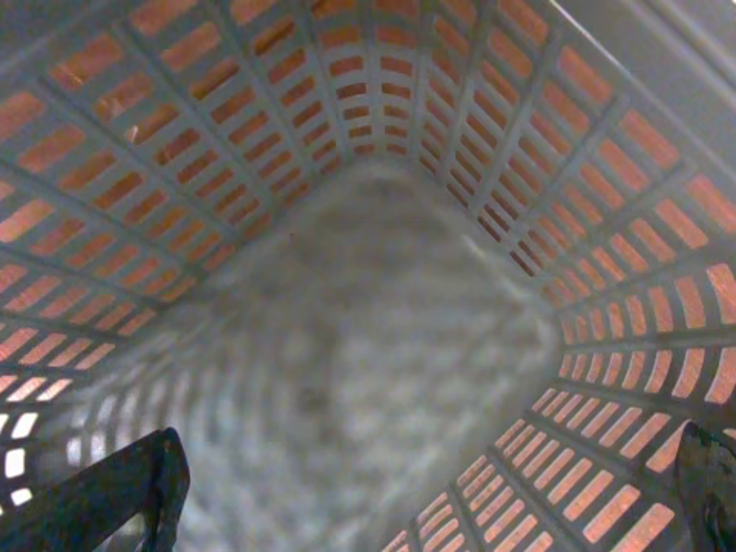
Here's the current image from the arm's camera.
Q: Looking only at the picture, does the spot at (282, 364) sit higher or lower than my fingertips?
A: In the picture, the spot at (282, 364) appears higher than the fingertips.
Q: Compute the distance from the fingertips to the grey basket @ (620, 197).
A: Looks like 16.9 centimetres.
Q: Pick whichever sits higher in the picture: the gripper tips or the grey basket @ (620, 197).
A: In the picture, the grey basket @ (620, 197) appears higher than the gripper tips.
